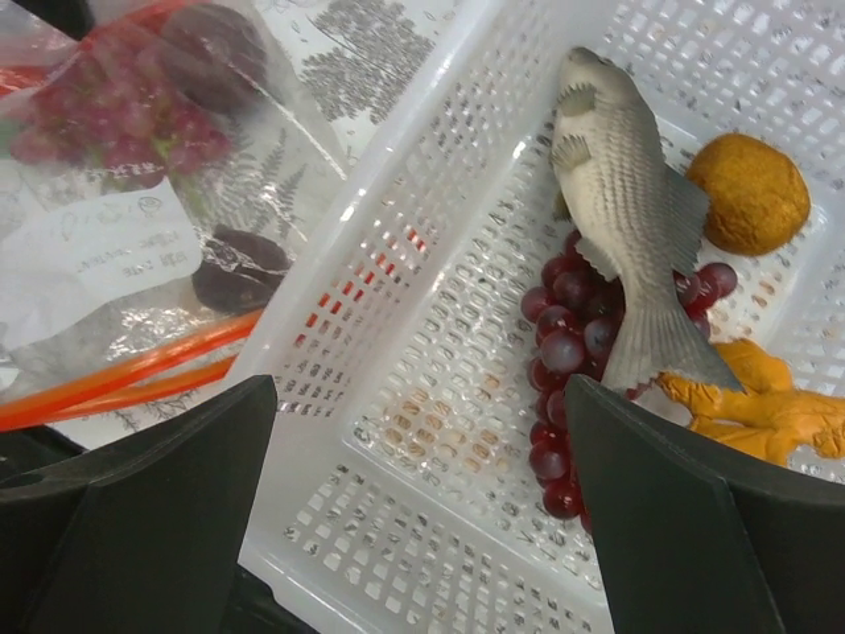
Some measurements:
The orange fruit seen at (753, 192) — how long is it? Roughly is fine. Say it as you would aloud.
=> seven centimetres
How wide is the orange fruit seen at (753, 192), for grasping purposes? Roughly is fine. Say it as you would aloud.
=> five centimetres
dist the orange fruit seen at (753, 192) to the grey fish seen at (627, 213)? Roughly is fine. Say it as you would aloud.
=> eight centimetres
